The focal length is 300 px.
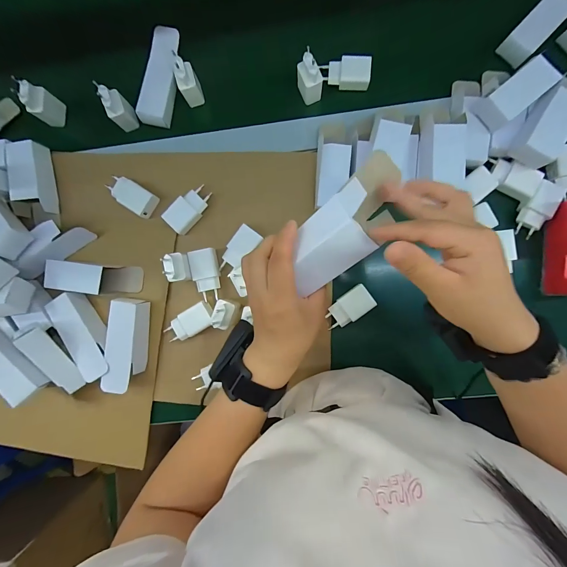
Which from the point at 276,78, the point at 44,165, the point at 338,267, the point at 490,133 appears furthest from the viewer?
the point at 276,78

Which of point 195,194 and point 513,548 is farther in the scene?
point 195,194

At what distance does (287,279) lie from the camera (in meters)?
0.24

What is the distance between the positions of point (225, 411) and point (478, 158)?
470 mm

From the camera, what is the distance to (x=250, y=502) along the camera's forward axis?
175 millimetres

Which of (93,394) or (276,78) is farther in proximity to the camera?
(276,78)

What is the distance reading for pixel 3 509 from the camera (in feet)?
3.45

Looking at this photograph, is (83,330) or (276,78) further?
(276,78)

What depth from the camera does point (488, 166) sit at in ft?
1.43

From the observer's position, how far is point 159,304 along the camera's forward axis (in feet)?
1.52

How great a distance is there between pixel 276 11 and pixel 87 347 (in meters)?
0.81

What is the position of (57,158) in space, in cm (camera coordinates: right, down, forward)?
(-36.2, -20.0, 47.3)

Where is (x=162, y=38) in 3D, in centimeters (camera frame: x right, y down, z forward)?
(-18.4, -37.3, 45.1)

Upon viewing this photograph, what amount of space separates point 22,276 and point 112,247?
166mm

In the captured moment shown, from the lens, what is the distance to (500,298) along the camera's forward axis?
198 mm

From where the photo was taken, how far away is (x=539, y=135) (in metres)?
0.38

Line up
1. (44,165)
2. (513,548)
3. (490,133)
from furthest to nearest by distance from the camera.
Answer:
(44,165), (490,133), (513,548)

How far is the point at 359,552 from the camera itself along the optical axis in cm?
14.8

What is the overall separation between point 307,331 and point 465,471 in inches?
5.55

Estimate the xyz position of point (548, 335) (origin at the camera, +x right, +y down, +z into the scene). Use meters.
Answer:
(0.189, 0.037, 0.210)

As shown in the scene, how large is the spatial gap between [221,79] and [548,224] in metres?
0.73

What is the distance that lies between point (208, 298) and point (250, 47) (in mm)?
643

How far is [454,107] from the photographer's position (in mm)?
439
